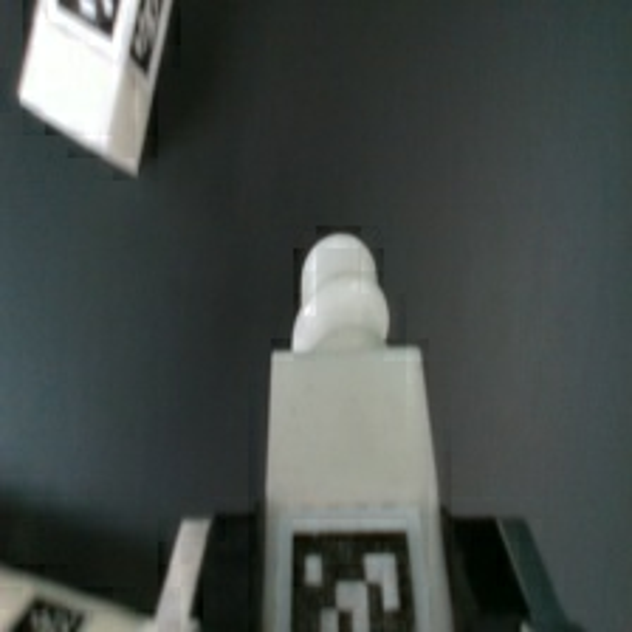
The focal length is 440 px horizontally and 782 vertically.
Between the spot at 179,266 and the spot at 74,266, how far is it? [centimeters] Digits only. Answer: 4.1
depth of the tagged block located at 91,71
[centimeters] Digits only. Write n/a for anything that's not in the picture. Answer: 15.1
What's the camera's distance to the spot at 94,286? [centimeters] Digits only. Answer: 18.0
